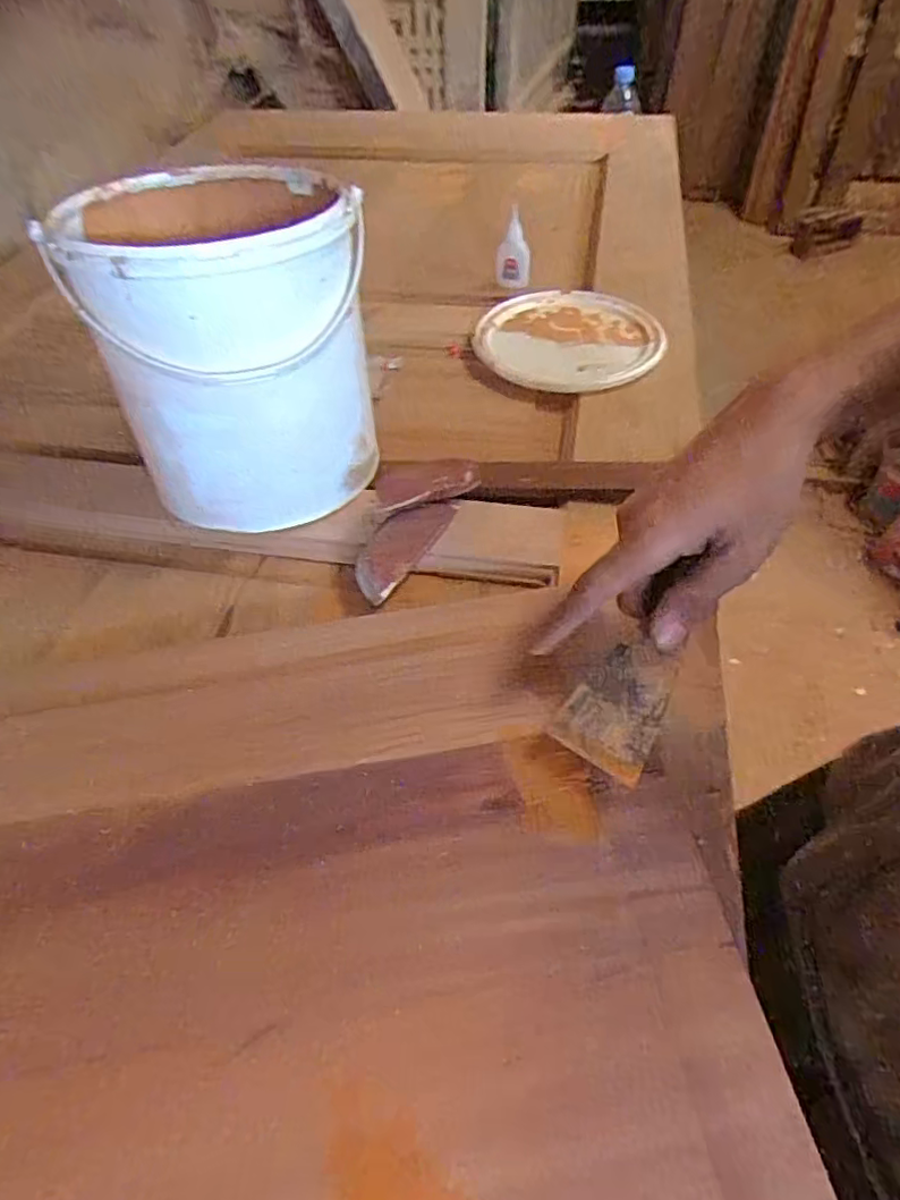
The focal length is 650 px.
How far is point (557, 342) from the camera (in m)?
0.62
